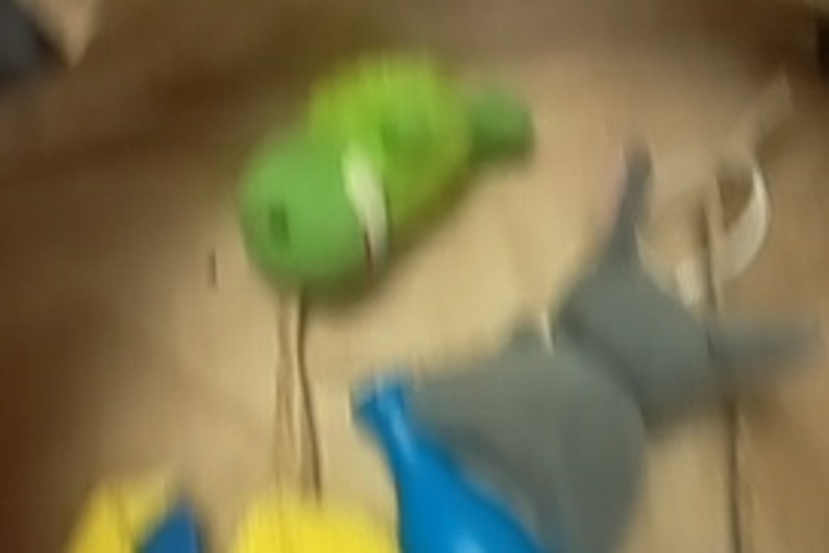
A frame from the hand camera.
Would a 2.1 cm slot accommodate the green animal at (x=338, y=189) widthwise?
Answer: No.
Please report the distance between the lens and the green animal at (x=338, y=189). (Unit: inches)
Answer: 8.7 in.
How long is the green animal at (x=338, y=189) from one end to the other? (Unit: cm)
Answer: 6.4 cm.
